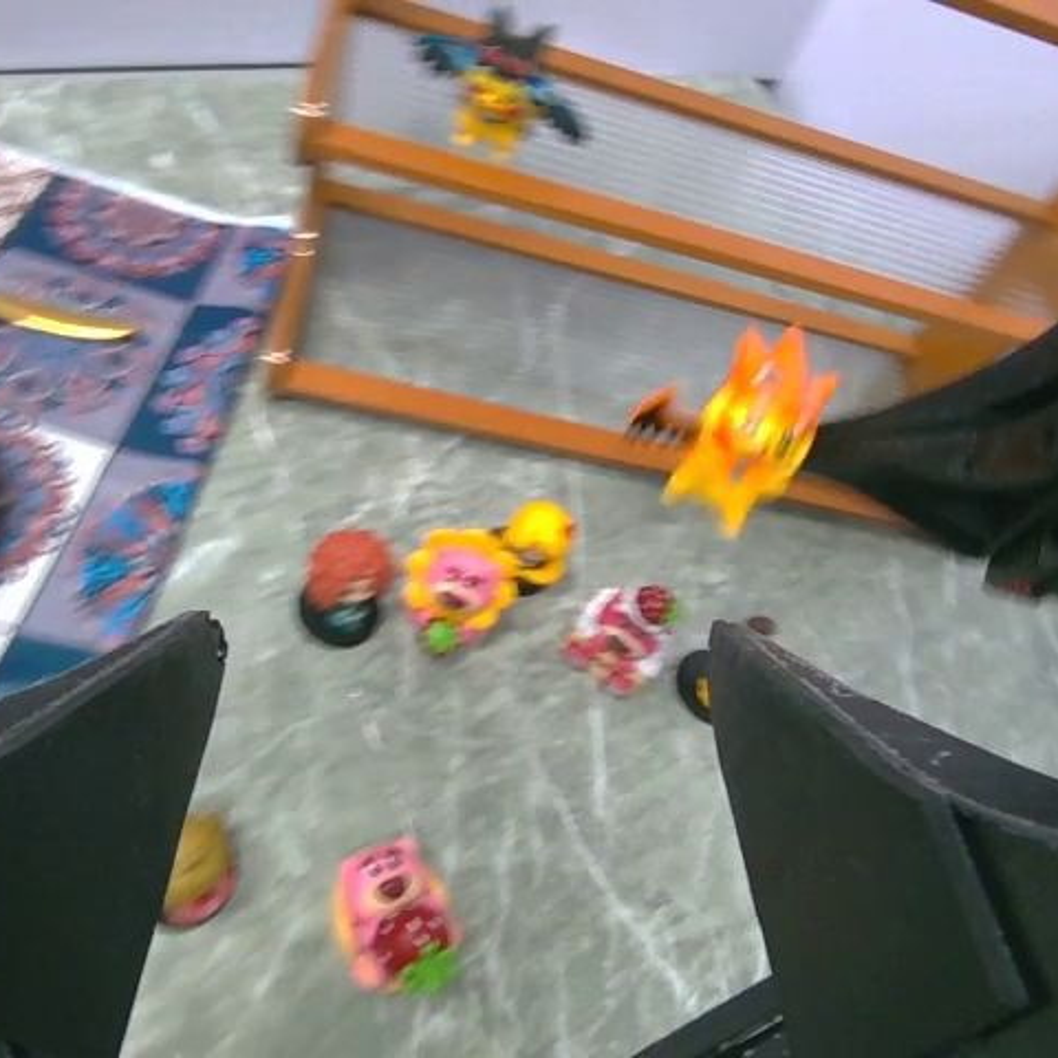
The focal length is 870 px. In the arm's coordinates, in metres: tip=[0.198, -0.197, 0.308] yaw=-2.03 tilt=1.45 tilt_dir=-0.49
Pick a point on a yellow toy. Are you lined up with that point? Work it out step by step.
Yellow toy: pixel (536, 534)
Going straight down, the gripper lands at: (294, 906)
Gap right in the image ~ 0.095 m
Gap up in the image ~ 0.181 m
Image right, in the arm's axes = (cos(yaw), sin(yaw)) = (cos(-2.03), sin(-2.03)) = (-0.443, -0.896)
Image up, in the arm's axes = (-sin(yaw), cos(yaw)) = (0.896, -0.443)
Move = gap right * image right + gap up * image up = 0.095 * (-0.443, -0.896) + 0.181 * (0.896, -0.443) = (0.120, -0.165) m
New position = tip + move = (0.198, -0.197) + (0.120, -0.165) = (0.318, -0.362) m
Distance to move = sqrt(0.120**2 + (-0.165)**2) = 0.204 m
Lined up (within 0.02 m)? 0.204 >= 0.02, so no
